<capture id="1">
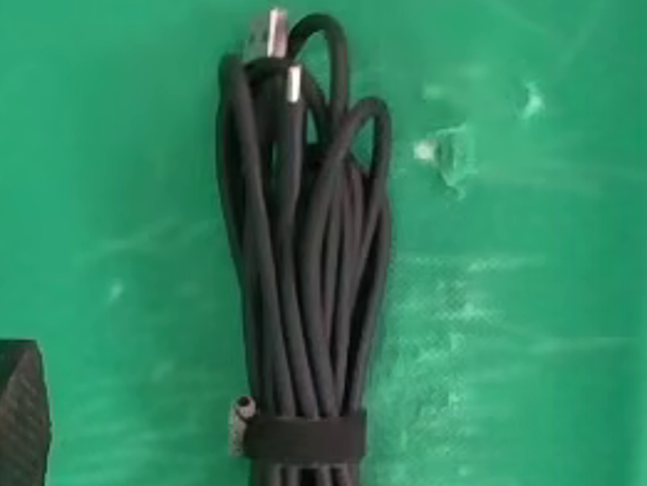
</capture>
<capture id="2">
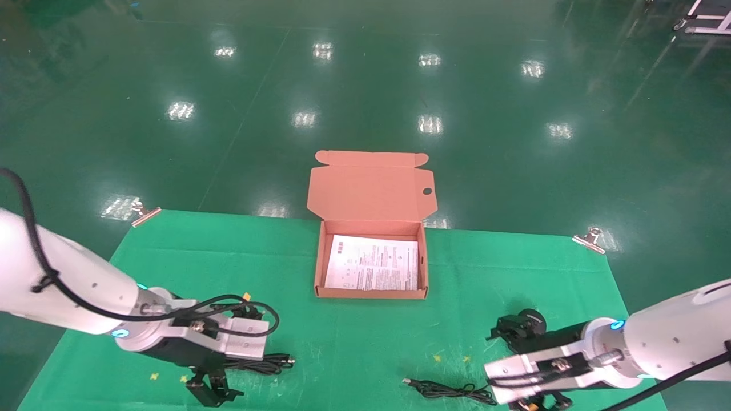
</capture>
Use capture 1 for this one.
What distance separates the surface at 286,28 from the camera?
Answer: 26.4 centimeters
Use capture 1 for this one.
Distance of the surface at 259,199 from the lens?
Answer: 25.0 centimeters
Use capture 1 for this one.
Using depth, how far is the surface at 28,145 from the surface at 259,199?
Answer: 6.7 centimeters
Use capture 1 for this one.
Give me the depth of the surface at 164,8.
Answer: 27.0 centimeters
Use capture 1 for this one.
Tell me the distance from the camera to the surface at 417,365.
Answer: 27.7 centimeters
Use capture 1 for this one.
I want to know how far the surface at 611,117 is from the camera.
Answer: 26.5 centimeters
